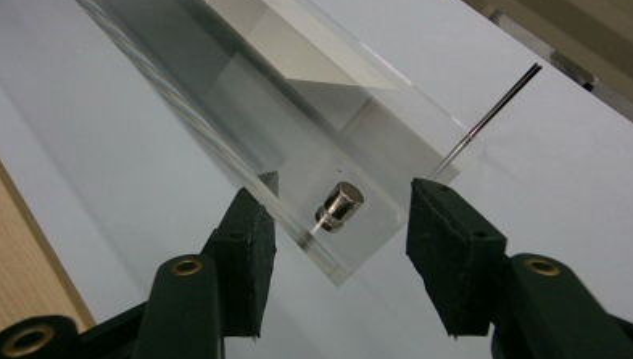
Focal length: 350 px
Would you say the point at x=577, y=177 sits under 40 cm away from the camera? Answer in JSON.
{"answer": true}
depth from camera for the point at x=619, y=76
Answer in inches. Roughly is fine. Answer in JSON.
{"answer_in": 45}
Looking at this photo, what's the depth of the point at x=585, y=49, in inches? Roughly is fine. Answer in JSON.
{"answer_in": 46}
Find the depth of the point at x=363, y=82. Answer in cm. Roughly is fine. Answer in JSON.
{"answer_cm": 28}
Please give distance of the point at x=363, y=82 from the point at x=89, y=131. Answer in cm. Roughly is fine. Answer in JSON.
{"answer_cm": 19}
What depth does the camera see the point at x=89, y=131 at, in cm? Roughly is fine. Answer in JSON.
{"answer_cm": 20}
